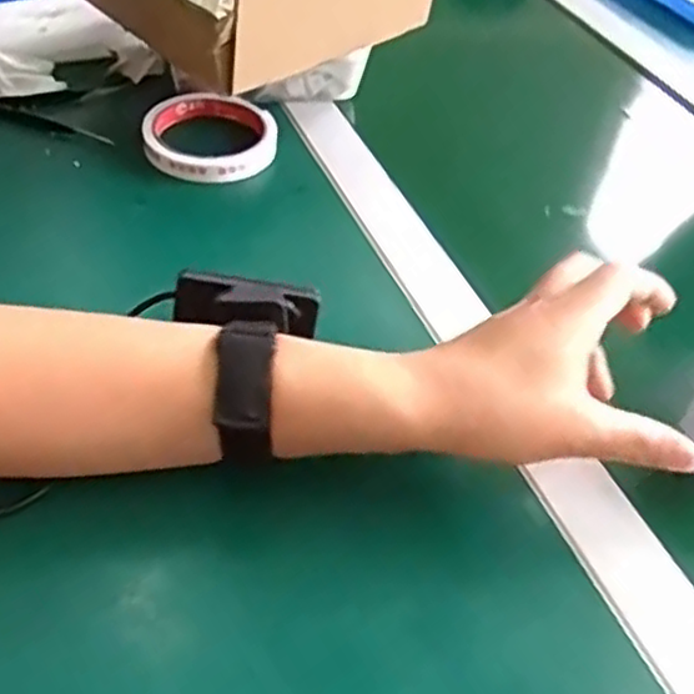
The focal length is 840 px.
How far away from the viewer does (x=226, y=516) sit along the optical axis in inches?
14.69

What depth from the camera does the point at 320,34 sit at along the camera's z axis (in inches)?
20.80

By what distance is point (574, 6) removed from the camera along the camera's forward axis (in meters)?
0.887

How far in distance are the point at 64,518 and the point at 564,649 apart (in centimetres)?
22.0

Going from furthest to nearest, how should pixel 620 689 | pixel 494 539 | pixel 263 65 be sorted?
pixel 263 65 → pixel 494 539 → pixel 620 689

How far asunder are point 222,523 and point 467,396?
0.121 meters

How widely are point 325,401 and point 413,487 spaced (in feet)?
0.231

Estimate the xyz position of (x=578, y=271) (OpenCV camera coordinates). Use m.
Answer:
(0.113, -0.037, 0.416)

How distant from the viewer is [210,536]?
0.368 meters

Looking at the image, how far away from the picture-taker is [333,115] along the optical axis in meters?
0.638

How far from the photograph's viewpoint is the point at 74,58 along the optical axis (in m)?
0.624

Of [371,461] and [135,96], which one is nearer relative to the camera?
[371,461]

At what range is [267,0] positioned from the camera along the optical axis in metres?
0.479

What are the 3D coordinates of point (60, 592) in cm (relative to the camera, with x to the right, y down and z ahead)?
(-11.8, 10.1, 34.6)

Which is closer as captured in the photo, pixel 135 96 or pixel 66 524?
pixel 66 524

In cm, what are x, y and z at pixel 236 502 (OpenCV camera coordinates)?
(-5.0, 7.0, 37.8)

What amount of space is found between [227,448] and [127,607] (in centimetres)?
8.1

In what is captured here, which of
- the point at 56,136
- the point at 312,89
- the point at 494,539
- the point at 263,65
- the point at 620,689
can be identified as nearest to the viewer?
the point at 620,689

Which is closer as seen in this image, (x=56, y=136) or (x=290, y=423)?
(x=290, y=423)

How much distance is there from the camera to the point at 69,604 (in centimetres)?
34.4

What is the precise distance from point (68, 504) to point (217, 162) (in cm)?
26.3

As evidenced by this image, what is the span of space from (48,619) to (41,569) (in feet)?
0.071

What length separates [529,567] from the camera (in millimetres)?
379
